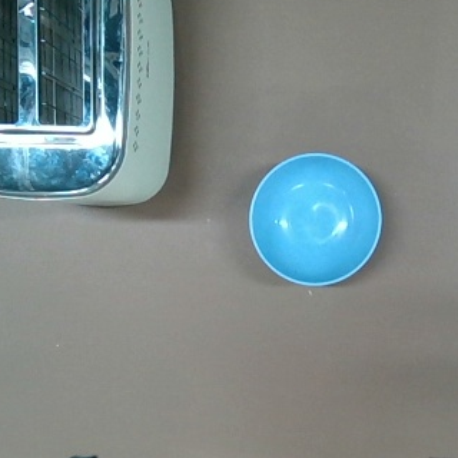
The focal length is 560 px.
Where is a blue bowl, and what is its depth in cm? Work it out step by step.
Location: (317, 211)
Edges: (249, 219), (381, 219)
Size in pixels = 381 − 249 = 132 px
Real size ≈ 13.8 cm
Depth = focal length × real size / size in pixels = 560 × 13.8 / 132 = 58.5 cm
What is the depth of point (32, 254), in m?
0.627
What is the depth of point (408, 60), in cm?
60.1
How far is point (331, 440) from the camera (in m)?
0.648
